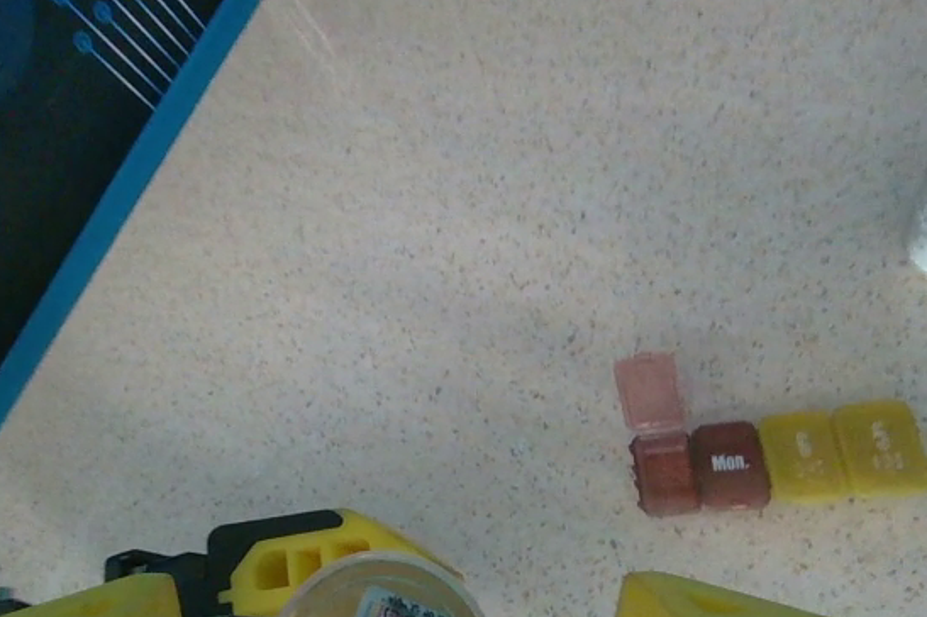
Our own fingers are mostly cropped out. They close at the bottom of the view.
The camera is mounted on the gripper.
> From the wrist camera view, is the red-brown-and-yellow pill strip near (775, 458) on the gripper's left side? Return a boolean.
false
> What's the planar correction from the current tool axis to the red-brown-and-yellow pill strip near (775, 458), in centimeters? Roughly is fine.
17 right; 10 down
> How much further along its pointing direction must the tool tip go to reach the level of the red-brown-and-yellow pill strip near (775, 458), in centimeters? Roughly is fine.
18
